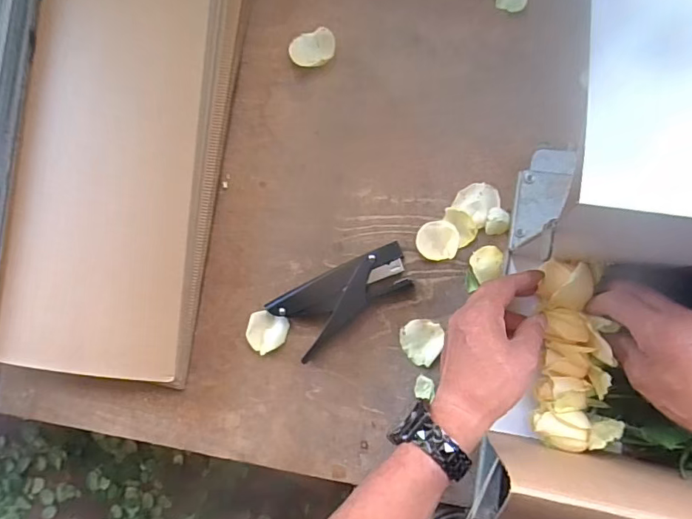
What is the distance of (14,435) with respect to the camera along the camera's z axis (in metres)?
1.335

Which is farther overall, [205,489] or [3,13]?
[205,489]

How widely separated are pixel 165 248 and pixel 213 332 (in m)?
0.104

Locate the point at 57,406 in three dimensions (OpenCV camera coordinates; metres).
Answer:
(-0.332, 0.169, 0.577)

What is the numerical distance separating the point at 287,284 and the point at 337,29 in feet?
0.939

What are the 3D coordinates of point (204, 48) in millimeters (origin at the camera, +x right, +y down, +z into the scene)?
(-149, -223, 525)

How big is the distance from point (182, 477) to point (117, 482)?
175 mm

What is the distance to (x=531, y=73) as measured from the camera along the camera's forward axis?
502mm

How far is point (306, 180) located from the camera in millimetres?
540

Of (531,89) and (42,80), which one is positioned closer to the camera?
(531,89)

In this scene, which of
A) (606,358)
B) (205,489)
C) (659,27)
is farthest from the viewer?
(205,489)

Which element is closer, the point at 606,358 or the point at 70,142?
the point at 606,358

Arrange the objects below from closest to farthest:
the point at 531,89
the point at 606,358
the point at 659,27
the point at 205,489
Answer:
the point at 659,27, the point at 606,358, the point at 531,89, the point at 205,489

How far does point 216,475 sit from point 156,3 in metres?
1.106

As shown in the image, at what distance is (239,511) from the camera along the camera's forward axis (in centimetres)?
125.4

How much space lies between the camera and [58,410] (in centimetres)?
57.7

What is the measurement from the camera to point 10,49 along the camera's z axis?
22.85 inches

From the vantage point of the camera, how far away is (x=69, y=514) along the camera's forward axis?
1.310 meters

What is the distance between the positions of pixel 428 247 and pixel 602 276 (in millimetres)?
165

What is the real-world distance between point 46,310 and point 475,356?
454mm

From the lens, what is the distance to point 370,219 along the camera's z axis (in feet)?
1.718

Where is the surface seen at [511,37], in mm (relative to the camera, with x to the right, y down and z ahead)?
(173, -232, 507)

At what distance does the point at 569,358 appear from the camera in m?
0.417
